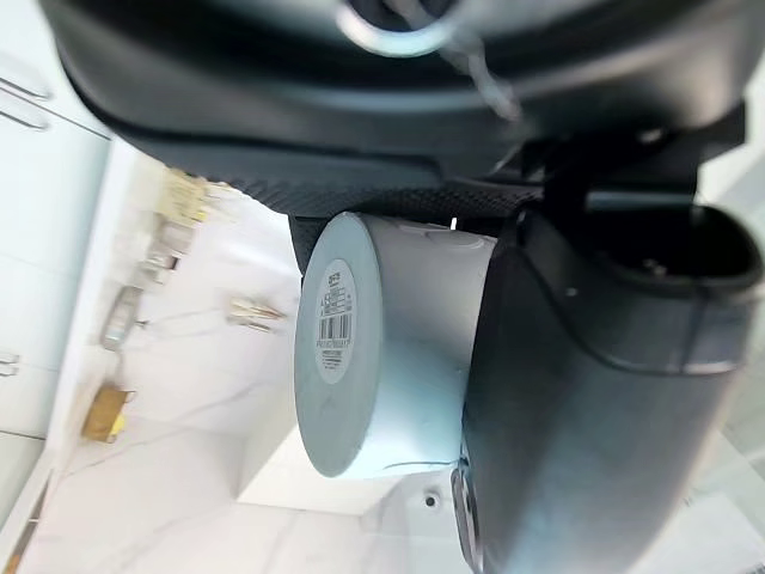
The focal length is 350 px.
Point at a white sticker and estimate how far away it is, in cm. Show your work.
Pixel: (336, 299)
Edges: (336, 260), (336, 382)
Apparent size = 382 - 260 = 122 px
Real size ≈ 3.0 cm
Depth = focal length × real size / apparent size = 350 × 3.0 / 122 = 8.6 cm
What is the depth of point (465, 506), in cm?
7.1
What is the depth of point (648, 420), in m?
0.047
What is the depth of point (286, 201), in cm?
8.4
